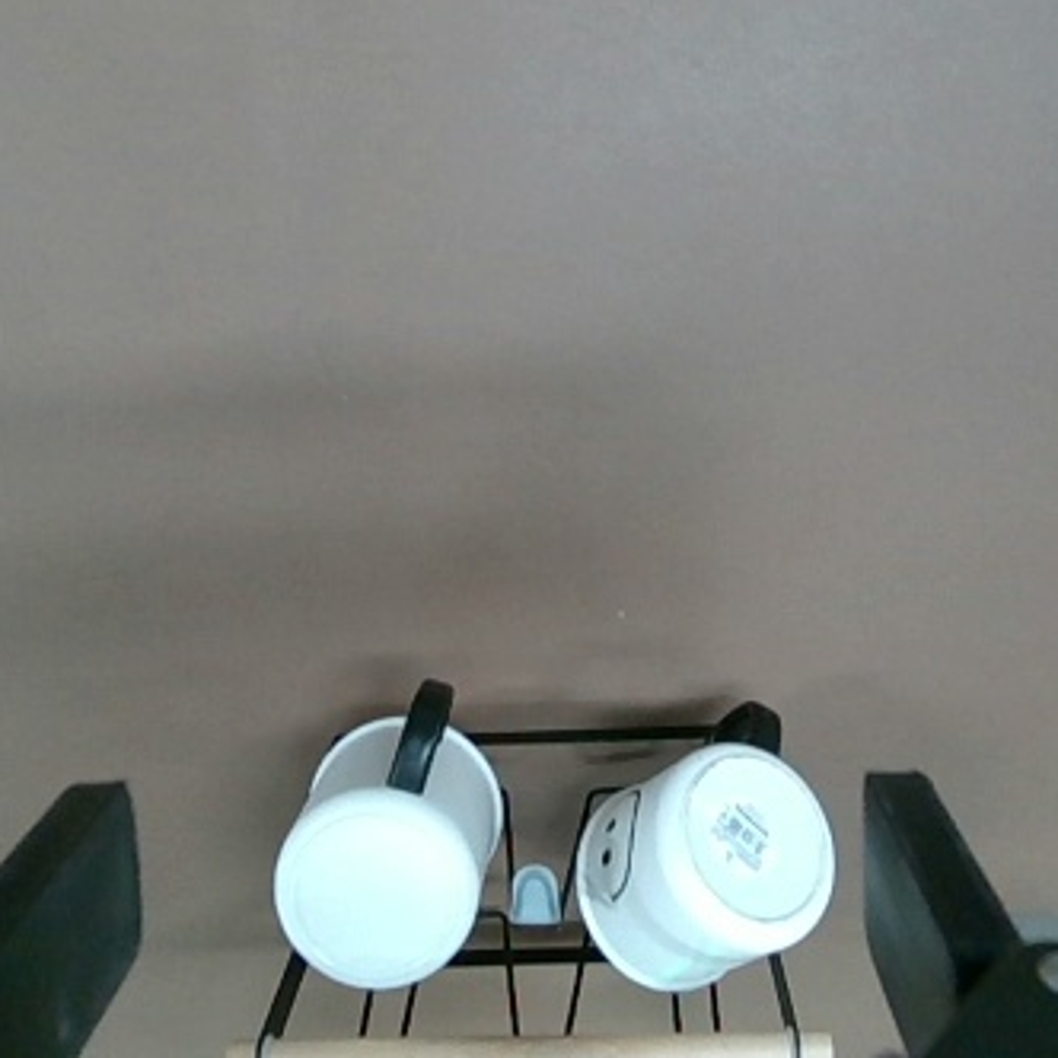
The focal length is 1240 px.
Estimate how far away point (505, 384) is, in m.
0.639
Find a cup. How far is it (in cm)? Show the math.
Location: (390, 846)
Edges: (334, 975), (451, 731)
Size in the image = √((451 − 334)² + (975 − 731)²) = 271 px
True size ≈ 12.2 cm
Depth = focal length × true size / size in the image = 1240 × 12.2 / 271 = 55.8 cm
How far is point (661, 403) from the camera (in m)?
0.640
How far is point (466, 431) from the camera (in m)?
0.643
